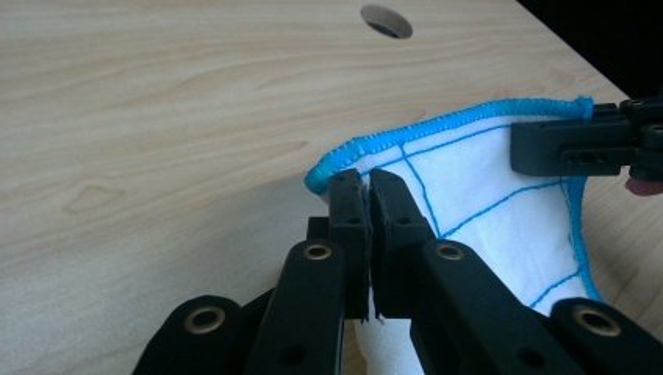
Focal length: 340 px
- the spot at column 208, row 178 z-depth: 158 millimeters.
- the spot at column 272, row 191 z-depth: 165 millimeters.
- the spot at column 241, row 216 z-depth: 153 millimeters.
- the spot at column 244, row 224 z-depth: 151 millimeters.
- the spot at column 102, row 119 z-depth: 158 millimeters.
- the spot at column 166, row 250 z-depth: 135 millimeters.
